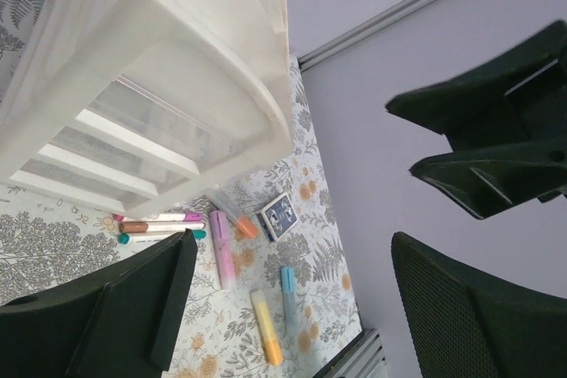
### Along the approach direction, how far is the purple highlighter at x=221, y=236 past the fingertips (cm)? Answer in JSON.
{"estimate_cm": 19.3}

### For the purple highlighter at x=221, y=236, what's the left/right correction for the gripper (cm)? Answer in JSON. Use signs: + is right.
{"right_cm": -10.9}

